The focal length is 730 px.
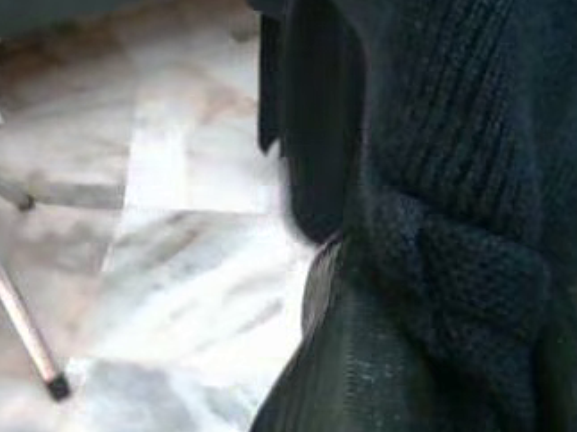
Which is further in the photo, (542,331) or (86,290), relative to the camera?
(86,290)

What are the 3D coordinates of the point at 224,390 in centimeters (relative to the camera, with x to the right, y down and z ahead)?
(-8.5, 23.9, 101.7)

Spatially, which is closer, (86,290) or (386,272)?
(386,272)

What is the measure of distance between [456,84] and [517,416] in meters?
0.029

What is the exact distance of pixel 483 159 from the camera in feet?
0.200

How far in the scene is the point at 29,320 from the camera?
41.23 inches

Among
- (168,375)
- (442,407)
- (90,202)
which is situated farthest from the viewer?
(90,202)

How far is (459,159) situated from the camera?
0.203ft

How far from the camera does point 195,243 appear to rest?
123.7cm

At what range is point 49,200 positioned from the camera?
1.391 metres

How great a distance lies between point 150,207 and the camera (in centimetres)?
132.7

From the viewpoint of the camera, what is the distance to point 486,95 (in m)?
0.062

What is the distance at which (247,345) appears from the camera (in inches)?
41.86

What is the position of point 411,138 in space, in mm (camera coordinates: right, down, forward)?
(11, -7, 64)

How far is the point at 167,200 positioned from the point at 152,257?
0.138 meters

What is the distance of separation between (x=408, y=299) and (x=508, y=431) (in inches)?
0.56

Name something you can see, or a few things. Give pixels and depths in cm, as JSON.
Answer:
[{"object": "black knitted garment", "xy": [445, 106], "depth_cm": 6.3}]
